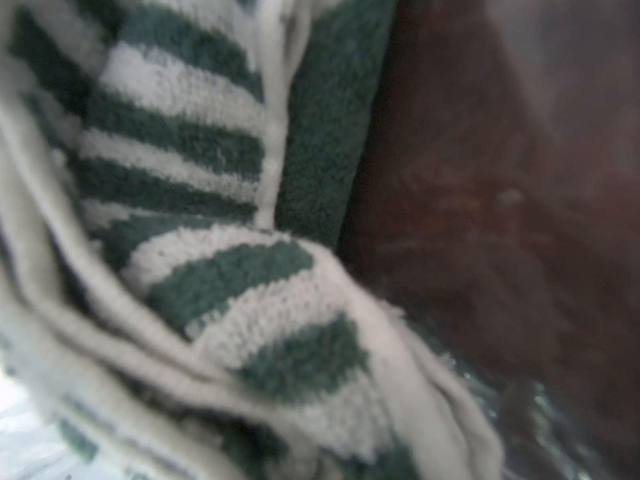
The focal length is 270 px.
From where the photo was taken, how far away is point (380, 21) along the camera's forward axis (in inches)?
2.25

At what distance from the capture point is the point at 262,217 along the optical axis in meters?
0.07

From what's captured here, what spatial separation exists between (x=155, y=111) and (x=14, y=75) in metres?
0.02

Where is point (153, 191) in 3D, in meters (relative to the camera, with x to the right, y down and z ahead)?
(-0.039, -0.011, 0.059)

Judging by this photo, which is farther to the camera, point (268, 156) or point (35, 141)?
point (268, 156)

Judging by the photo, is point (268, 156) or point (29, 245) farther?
point (268, 156)

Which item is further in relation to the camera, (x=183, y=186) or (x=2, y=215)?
(x=183, y=186)

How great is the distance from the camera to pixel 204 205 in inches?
2.57

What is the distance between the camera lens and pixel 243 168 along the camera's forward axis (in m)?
0.07

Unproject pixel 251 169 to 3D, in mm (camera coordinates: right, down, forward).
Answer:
(-18, -17, 69)

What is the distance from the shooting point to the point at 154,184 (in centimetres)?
5.8

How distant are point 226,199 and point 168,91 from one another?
2.5cm

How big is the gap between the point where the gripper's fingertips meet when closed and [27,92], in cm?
10.2

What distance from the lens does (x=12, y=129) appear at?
0.136ft

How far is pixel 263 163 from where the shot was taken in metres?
0.07

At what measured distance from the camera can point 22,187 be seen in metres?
0.04

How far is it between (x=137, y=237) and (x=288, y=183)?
0.04m

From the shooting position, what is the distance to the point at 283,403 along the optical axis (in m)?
0.05

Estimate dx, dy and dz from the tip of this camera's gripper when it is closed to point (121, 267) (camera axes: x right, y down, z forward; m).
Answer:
(-0.030, -0.046, -0.044)

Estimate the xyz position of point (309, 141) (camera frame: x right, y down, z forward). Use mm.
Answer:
(-3, -25, 72)

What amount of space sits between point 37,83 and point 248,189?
4.5 centimetres

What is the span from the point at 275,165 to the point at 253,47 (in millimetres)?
25
